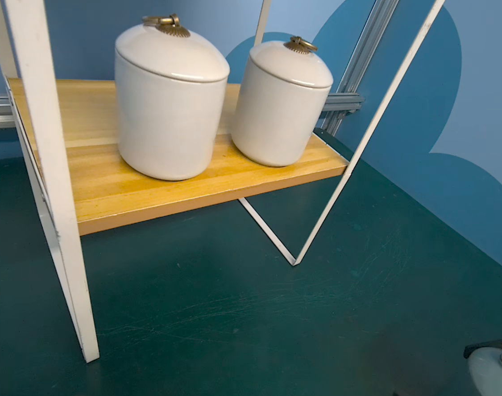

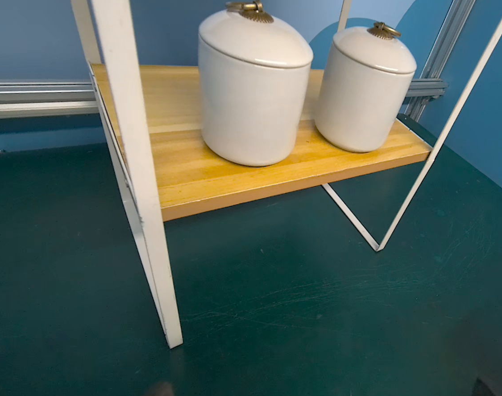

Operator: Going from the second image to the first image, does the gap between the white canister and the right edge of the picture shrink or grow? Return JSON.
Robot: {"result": "grow"}
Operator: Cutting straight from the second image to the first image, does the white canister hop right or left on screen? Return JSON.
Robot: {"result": "left"}
